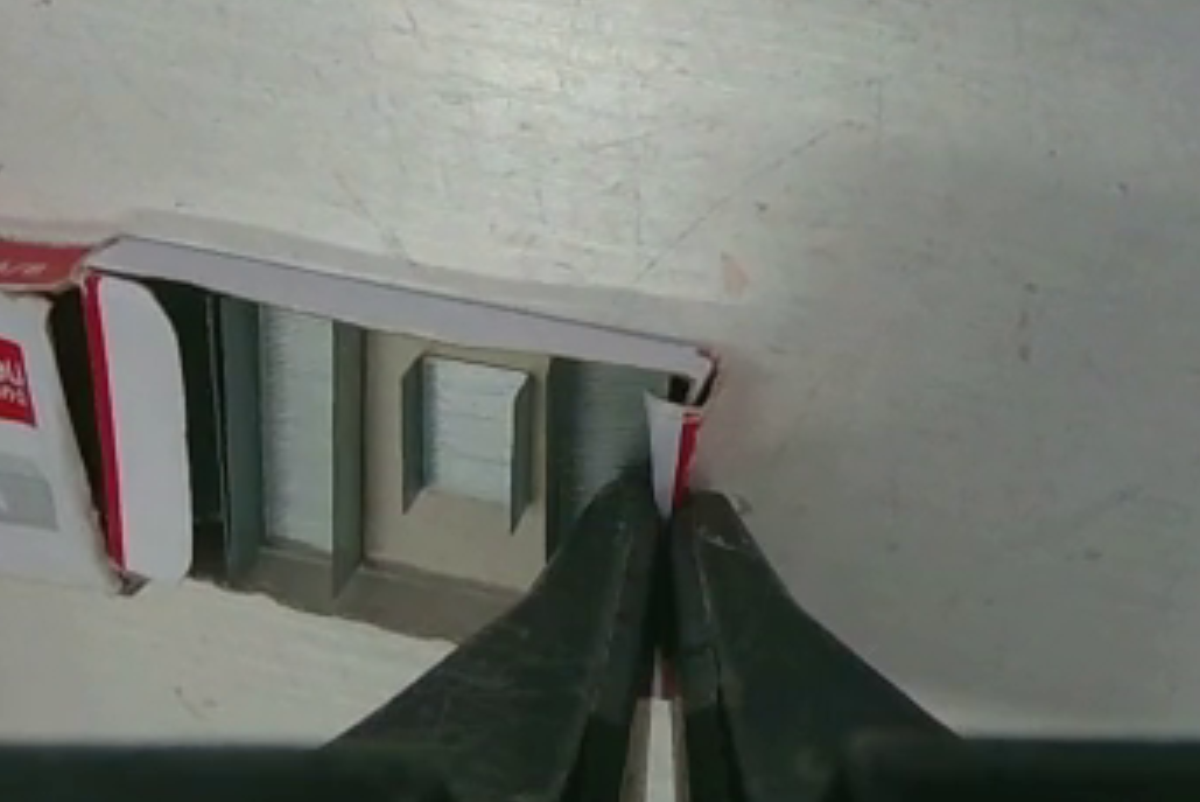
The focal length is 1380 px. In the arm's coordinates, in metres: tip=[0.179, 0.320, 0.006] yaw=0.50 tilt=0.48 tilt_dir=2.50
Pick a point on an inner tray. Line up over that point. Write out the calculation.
Inner tray: at (400, 464)
Going straight down, the gripper lands at: (666, 505)
Error right in the picture ~ -0.028 m
Error up in the picture ~ 0.004 m
Picture right, in the arm's axes = (cos(yaw), sin(yaw)) = (cos(0.50), sin(0.50)) = (0.878, 0.479)
Picture up, in the arm's axes = (-sin(yaw), cos(yaw)) = (-0.479, 0.878)
Move = error right * picture right + error up * picture up = -0.028 * (0.878, 0.479) + 0.004 * (-0.479, 0.878) = (-0.027, -0.010) m
Goal = tip + move = (0.179, 0.320) + (-0.027, -0.010) = (0.152, 0.310) m
Distance to move = sqrt((-0.027)**2 + (-0.010)**2) = 0.029 m
Lined up before moving (within 0.02 m)? 0.029 >= 0.02, so no
